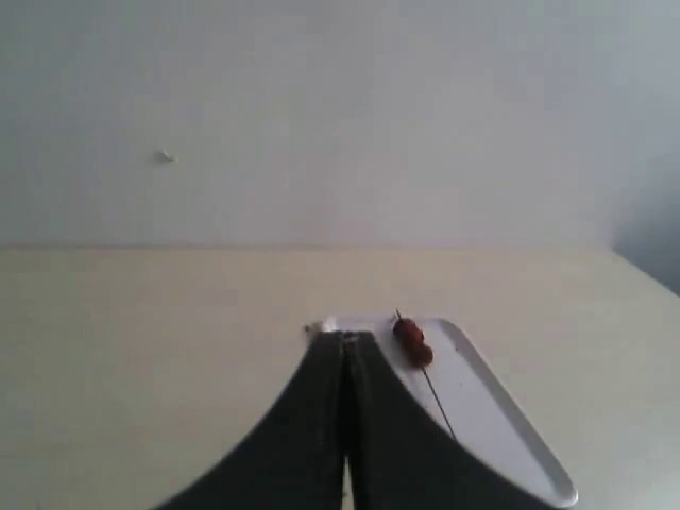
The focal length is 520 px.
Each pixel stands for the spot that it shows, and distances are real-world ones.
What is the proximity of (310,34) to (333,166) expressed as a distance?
17.1 centimetres

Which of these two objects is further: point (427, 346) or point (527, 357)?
point (527, 357)

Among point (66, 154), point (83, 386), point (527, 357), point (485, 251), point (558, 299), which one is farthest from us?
point (485, 251)

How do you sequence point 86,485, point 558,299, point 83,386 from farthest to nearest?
point 558,299 > point 83,386 > point 86,485

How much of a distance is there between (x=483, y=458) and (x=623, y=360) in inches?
12.66

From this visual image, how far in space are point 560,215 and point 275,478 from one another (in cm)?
91.1

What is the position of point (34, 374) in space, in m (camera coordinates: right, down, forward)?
(-0.268, 0.126, 0.466)

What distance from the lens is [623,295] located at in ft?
2.88

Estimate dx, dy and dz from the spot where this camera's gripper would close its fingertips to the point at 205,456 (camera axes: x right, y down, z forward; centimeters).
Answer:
(-11.1, 15.3, 31.4)

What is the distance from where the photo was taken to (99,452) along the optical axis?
1.363 feet

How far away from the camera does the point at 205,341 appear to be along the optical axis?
1.803ft

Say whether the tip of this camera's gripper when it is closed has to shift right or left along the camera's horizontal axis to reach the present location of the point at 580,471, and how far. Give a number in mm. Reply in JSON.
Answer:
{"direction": "right", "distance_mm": 234}

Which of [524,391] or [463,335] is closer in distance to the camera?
[524,391]

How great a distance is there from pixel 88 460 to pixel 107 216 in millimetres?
316

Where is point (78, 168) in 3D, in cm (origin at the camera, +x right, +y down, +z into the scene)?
(-29.7, -7.2, 60.2)

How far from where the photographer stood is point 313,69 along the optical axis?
2.069ft

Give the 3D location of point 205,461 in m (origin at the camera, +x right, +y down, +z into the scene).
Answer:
(-0.108, 0.188, 0.429)

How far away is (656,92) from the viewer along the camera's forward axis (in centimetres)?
79.9

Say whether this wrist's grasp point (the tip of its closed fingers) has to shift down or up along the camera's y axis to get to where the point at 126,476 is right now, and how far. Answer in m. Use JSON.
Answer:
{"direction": "down", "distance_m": 0.155}

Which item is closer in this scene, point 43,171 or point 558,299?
point 43,171

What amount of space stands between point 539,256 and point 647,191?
0.687ft

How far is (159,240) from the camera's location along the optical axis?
678mm

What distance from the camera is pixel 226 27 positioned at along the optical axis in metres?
0.58

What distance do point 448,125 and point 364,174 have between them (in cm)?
13.4

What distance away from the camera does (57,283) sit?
581 mm

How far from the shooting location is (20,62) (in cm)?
53.8

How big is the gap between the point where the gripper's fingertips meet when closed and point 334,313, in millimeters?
529
